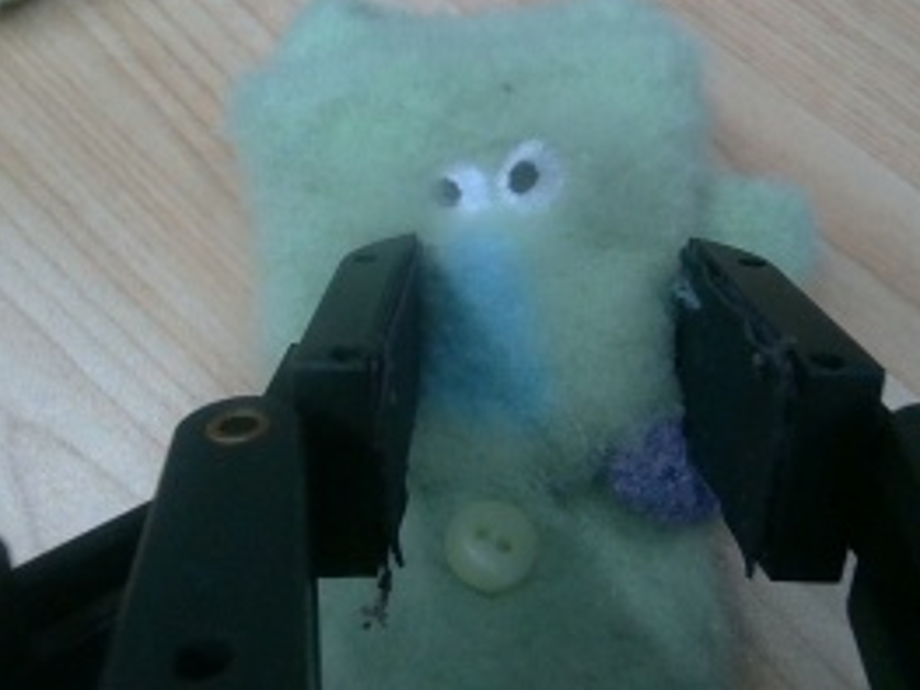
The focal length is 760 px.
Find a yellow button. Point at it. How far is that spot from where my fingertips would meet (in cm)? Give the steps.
Where the fingertips would meet: pixel (534, 313), depth ≈ 11.2 cm
Yellow button: pixel (487, 534), depth ≈ 9.5 cm
Ahead = object depth - fingertip depth = 9.5 - 11.2 = -1.7 cm
Right of the fingertips ≈ -0.7 cm
Down from the fingertips ≈ 2.6 cm
Straight-line distance = √(ahead² + right² + down²) = √((-1.7)² + (-0.7)² + 2.6²) = 3.2 cm
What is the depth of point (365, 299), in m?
0.08
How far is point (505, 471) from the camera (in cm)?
9.6
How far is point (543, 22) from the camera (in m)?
0.11
